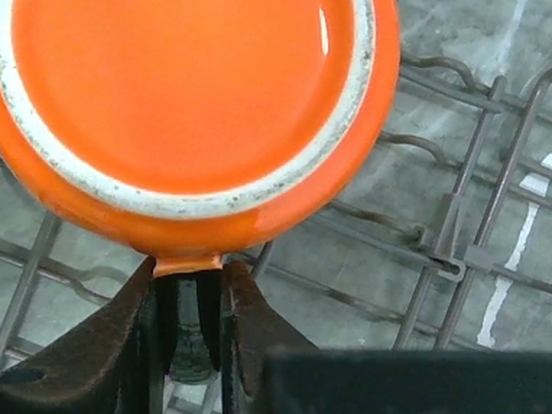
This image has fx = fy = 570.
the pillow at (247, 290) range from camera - can't see any pillow
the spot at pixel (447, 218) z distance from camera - 20.6 cm
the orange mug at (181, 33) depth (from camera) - 10.8 cm
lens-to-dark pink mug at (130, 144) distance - dark pink mug not found
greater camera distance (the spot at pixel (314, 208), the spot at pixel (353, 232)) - the spot at pixel (353, 232)
